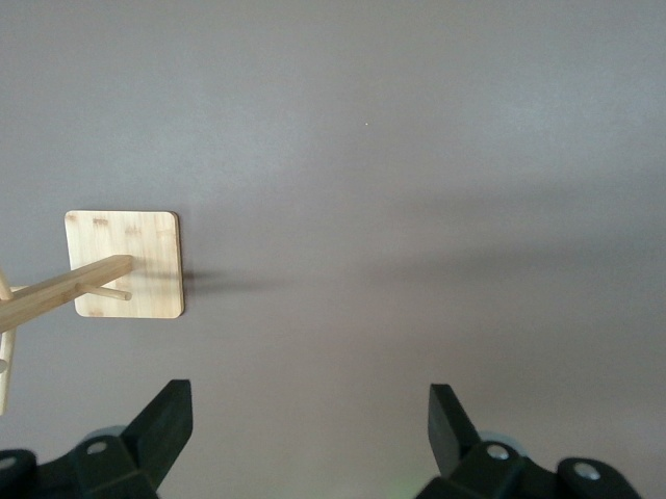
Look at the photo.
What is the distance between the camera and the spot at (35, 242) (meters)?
Looks like 0.591 meters.

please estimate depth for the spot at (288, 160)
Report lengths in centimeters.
The depth is 56.4 centimeters.

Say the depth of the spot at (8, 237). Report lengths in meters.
Around 0.590 meters.

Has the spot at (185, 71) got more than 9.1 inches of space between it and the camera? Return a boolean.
True

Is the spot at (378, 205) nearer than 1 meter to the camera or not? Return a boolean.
True

